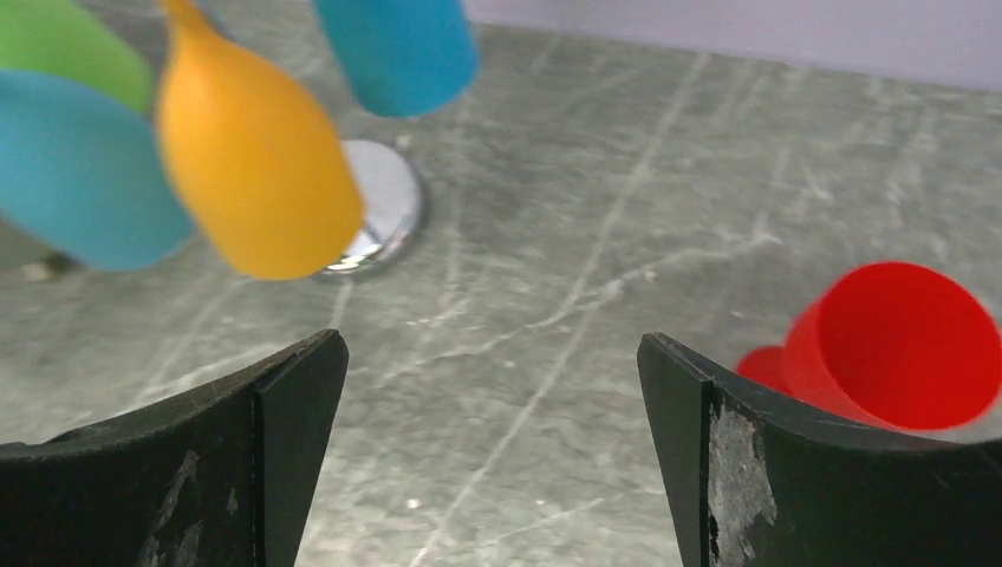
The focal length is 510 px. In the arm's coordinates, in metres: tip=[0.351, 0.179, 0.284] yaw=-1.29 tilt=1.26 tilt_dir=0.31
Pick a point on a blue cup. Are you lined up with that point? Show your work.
Blue cup: pixel (89, 200)
Spot straight below the gripper: (533, 436)
Error right in the image ≈ -0.201 m
Error up in the image ≈ 0.088 m
Image right, in the arm's axes = (cos(yaw), sin(yaw)) = (cos(-1.29), sin(-1.29)) = (0.277, -0.961)
Image up, in the arm's axes = (-sin(yaw), cos(yaw)) = (0.961, 0.277)
Move = error right × image right + error up × image up = -0.201 × (0.277, -0.961) + 0.088 × (0.961, 0.277) = (0.029, 0.218) m
Goal = tip + move = (0.351, 0.179) + (0.029, 0.218) = (0.380, 0.397) m
Length of the move = √(0.029² + 0.218²) = 0.220 m
Lined up (within 0.02 m)? 0.220 ≥ 0.02, so no
